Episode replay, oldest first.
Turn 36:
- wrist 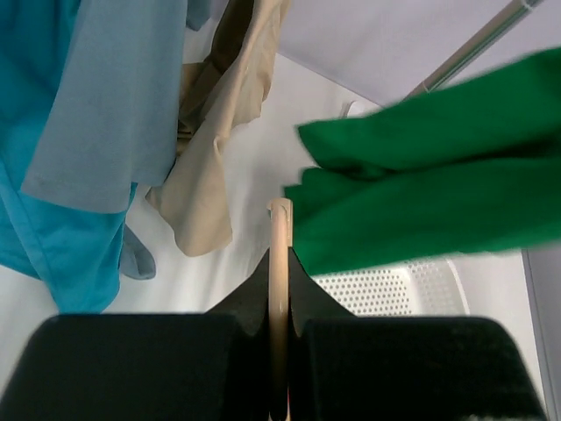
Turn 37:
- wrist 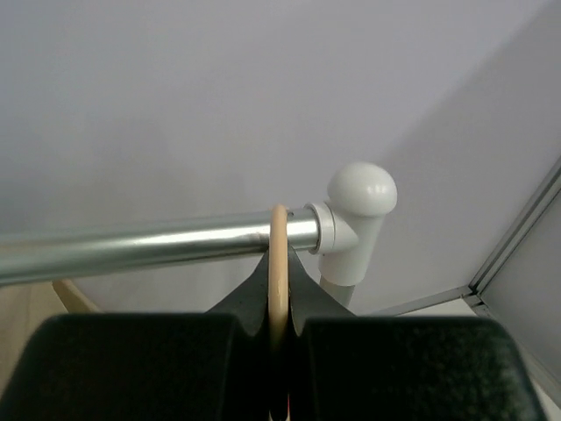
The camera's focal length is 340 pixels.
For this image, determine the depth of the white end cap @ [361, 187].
14.8 centimeters
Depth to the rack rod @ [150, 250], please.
13.4 centimeters
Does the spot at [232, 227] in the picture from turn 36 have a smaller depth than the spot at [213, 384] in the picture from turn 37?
nope
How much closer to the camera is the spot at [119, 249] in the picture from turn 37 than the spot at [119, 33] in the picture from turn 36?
5.7 centimeters
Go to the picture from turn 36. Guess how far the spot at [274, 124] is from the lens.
63.5 centimeters
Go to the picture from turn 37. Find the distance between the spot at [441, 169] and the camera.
53.9 centimeters
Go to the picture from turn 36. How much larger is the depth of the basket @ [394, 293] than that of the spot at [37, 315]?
22.2 centimeters
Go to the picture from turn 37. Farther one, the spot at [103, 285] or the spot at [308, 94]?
the spot at [103, 285]
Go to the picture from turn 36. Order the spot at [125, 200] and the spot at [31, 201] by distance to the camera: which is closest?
the spot at [125, 200]
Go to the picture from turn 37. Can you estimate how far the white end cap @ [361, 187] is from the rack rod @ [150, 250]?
9.1 centimeters
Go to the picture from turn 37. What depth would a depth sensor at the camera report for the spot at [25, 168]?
31.3 centimeters
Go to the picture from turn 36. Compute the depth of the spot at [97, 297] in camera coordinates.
39.5 centimeters
